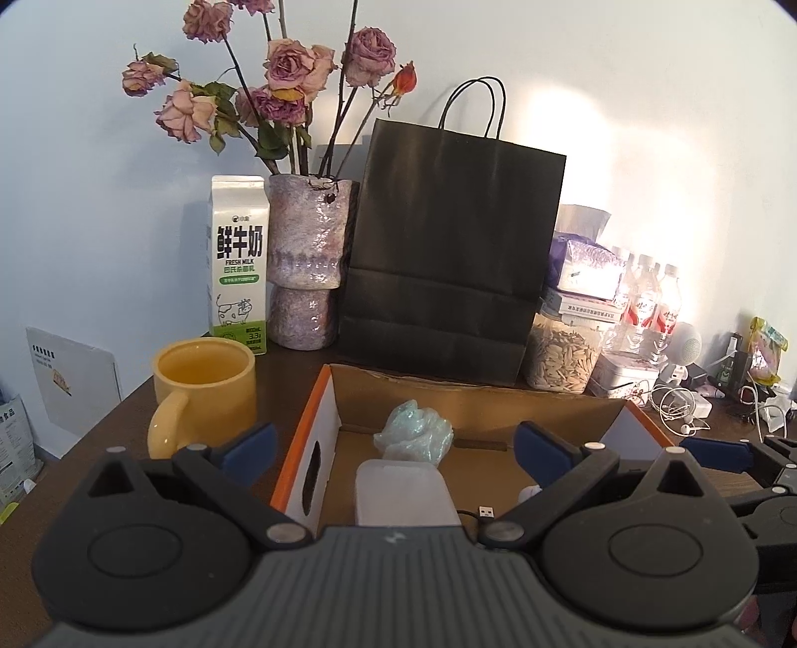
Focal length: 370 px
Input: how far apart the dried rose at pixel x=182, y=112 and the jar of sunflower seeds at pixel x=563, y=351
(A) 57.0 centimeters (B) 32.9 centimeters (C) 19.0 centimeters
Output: A
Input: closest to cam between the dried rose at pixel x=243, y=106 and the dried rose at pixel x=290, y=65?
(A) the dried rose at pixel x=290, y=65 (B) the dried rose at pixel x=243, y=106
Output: A
